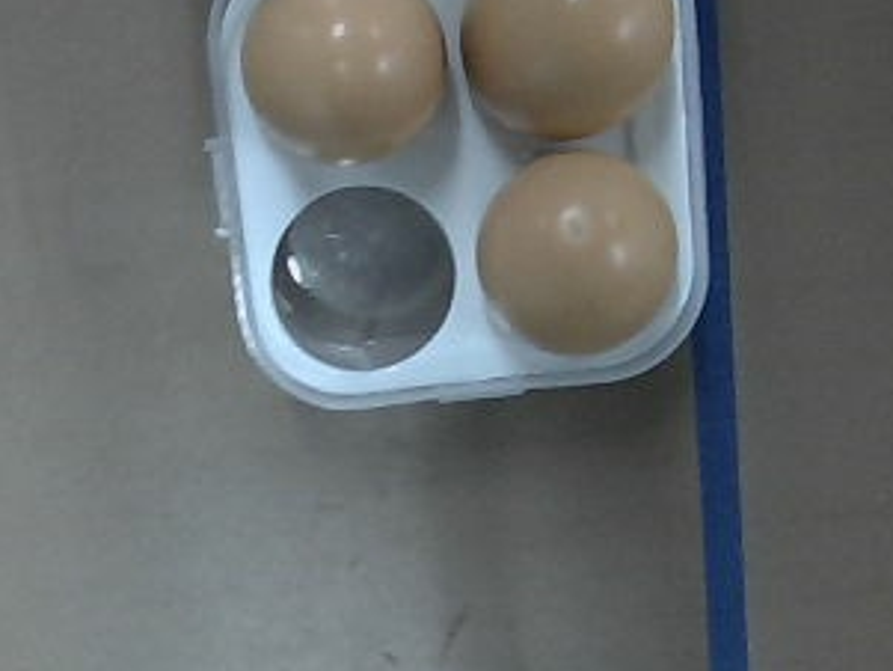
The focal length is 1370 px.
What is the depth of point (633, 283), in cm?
27.7
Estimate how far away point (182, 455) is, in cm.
34.0
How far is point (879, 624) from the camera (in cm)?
34.9
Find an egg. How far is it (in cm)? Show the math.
Pixel: (568, 28)
Edge pixels: (463, 57), (670, 5)
Span in pixels = sqrt((670 - 463)^2 + (57 - 5)^2) = 213 px
Actual span: about 4.1 cm
Depth = focal length * actual span / span in pixels = 1370 * 4.1 / 213 = 26.4 cm
